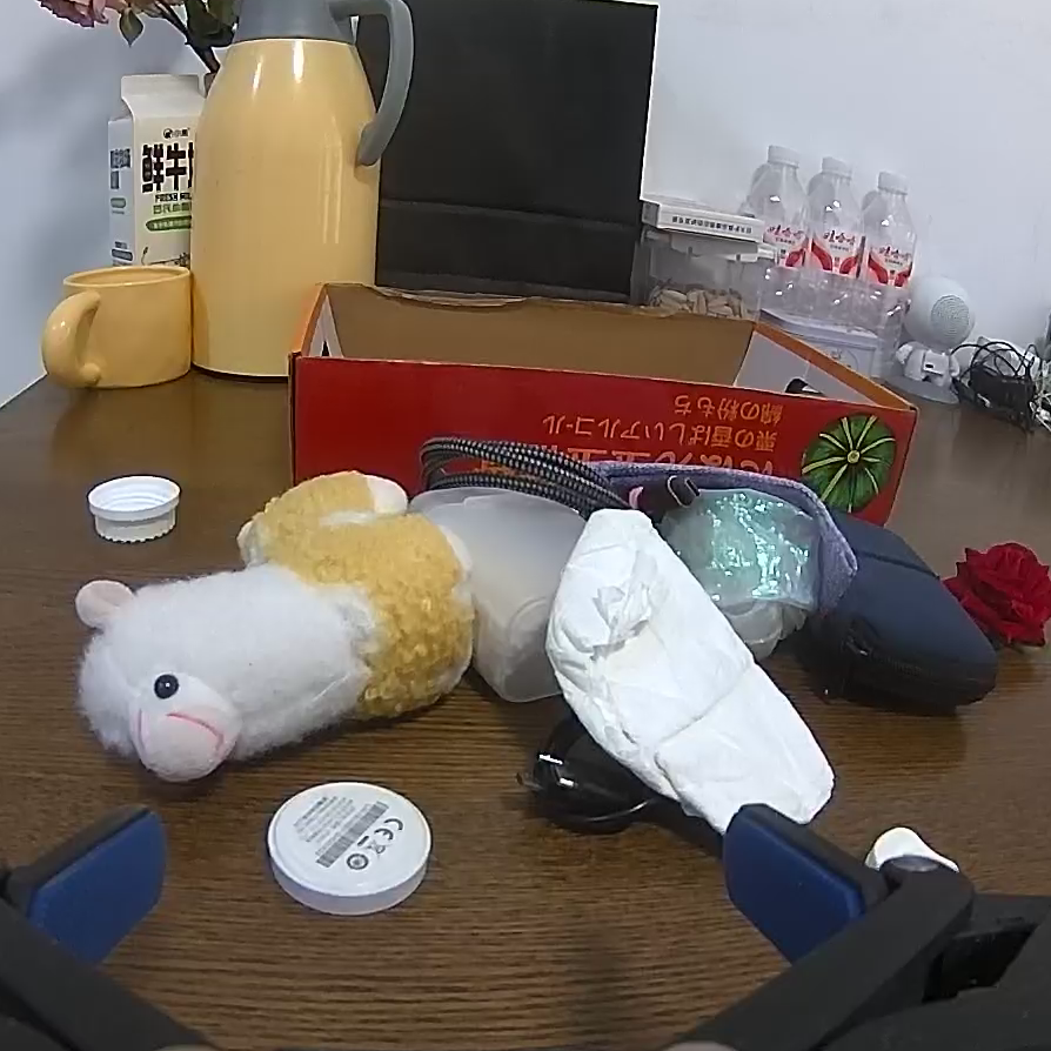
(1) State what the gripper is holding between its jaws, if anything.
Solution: Nothing; the jaws are open.
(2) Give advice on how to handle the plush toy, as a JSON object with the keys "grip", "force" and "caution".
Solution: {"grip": "close the jaws around the middle of its body", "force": "gentle to moderate", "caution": "it is soft and will squash, so avoid pulling on the ears"}
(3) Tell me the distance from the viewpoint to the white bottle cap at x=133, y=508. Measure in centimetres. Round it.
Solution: 36cm
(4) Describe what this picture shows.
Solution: An open gripper with blue pads faces a dark wooden table cluttered with a plush animal, a crumpled white item, a dark zip case, a red rose and a red cardboard box, with a yellow jug, a mug and plastic bottles behind.
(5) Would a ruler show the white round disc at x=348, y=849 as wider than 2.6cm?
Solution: yes
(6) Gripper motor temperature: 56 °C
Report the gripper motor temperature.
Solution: 56 °C
